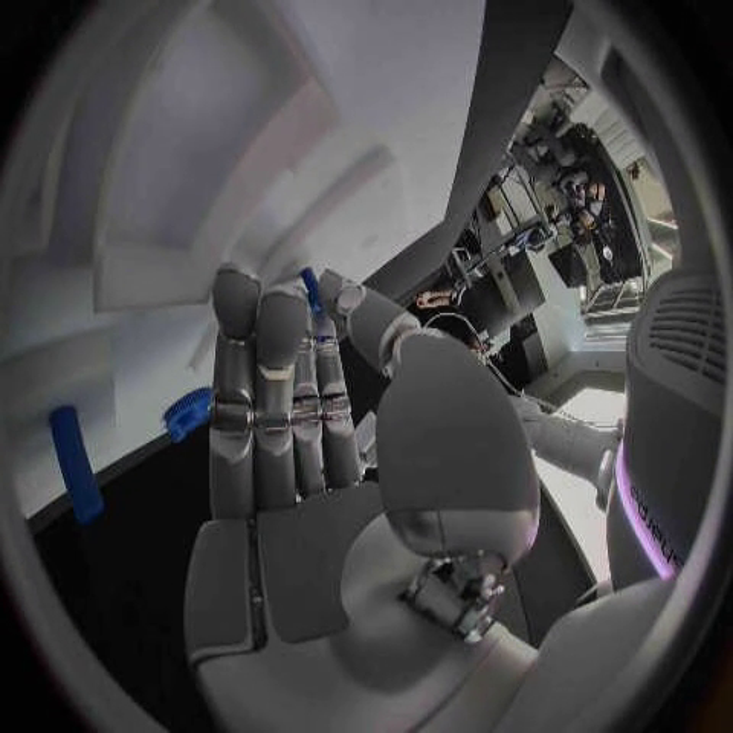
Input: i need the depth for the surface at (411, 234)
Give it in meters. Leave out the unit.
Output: 0.193
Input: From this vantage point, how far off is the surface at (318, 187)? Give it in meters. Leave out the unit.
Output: 0.074
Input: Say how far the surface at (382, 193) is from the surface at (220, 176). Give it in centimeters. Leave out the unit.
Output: 8.9
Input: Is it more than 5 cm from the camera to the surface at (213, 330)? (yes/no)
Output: yes
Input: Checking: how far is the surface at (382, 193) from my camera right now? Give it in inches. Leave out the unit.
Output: 4.1
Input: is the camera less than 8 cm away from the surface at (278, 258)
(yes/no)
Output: no
